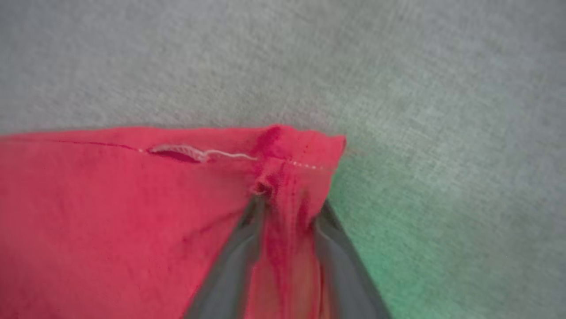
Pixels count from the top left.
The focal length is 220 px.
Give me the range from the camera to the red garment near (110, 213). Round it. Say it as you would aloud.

four inches

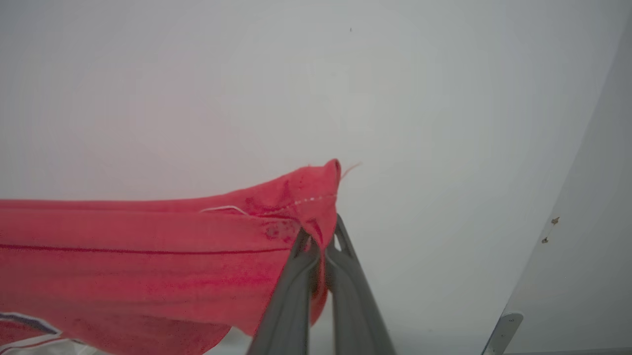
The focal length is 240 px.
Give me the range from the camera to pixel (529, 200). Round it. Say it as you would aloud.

twelve inches

